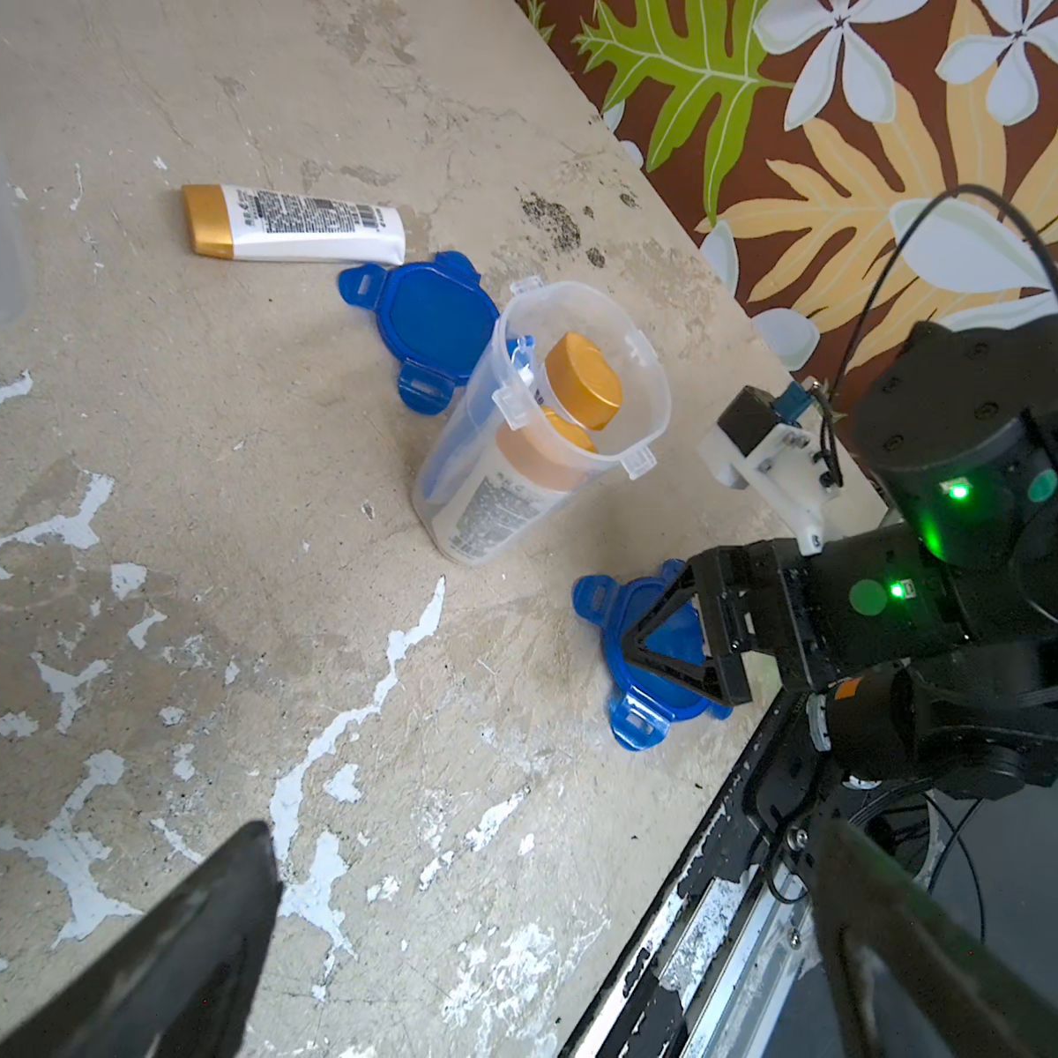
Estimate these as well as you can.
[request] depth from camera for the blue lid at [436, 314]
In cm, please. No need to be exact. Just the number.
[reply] 39
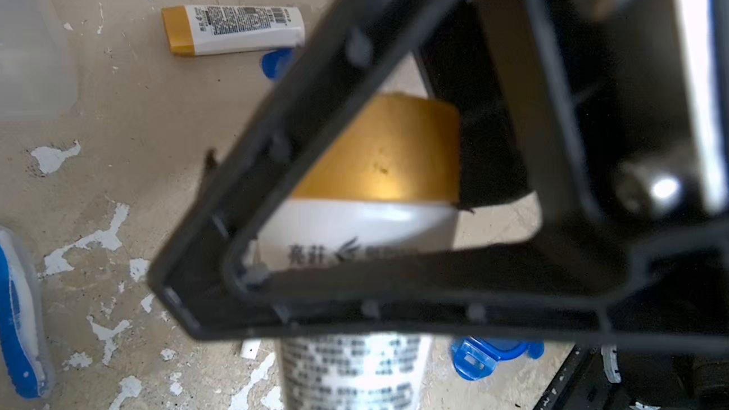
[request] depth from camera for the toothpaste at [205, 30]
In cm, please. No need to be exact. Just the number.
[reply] 31
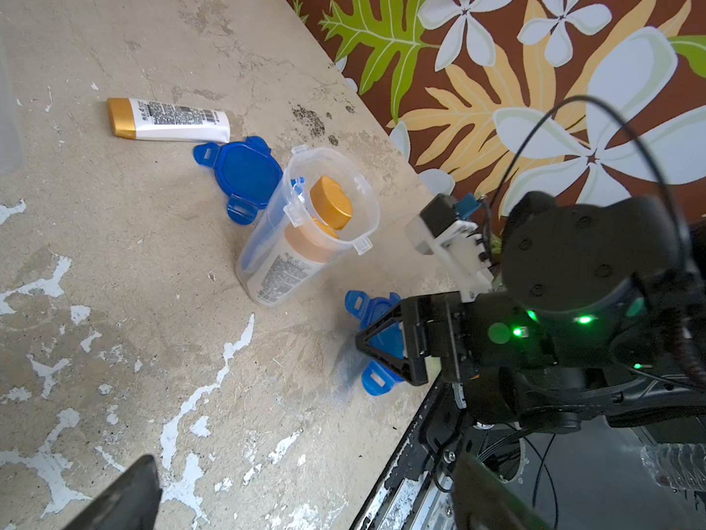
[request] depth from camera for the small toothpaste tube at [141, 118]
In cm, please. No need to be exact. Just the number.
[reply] 33
